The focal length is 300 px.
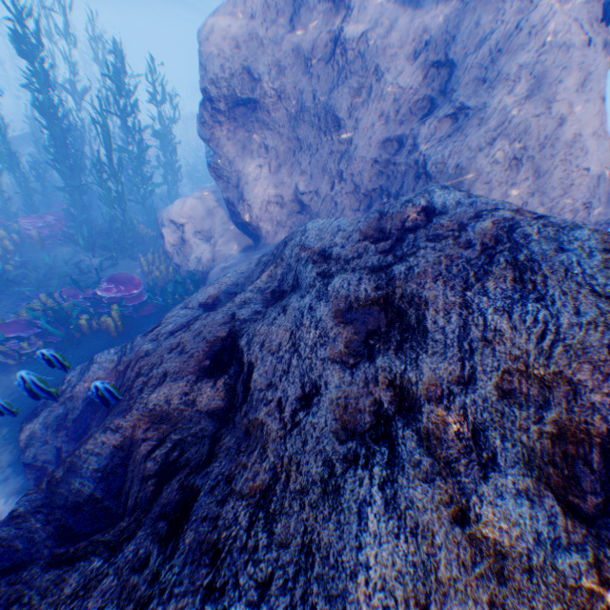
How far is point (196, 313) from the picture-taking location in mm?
5227

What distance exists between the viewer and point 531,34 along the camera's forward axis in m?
5.23

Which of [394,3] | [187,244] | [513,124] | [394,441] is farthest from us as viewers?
[187,244]

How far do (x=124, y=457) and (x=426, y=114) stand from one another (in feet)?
25.7

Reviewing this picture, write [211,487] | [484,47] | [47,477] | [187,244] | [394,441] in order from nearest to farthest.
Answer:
[394,441] < [211,487] < [47,477] < [484,47] < [187,244]

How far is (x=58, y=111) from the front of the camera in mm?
9320

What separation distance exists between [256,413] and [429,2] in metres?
8.68

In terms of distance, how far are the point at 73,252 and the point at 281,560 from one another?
10836mm

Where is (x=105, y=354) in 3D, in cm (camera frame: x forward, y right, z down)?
(543, -355, 87)

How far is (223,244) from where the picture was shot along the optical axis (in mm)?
8672

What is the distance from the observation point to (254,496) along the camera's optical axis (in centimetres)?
201

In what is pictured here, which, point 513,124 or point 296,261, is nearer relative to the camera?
point 296,261

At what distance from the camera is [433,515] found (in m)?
1.72

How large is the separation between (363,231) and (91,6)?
7792 centimetres

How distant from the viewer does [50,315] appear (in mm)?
6844

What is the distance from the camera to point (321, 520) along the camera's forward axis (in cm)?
176

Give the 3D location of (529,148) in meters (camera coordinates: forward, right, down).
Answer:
(5.33, 3.92, -2.74)

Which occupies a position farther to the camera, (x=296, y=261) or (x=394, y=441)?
(x=296, y=261)

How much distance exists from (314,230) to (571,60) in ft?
17.4

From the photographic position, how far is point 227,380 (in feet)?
10.7

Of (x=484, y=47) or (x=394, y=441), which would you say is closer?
(x=394, y=441)

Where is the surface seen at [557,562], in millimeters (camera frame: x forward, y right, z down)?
(1607, 1329, 1359)

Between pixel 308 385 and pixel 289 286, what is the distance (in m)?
1.79
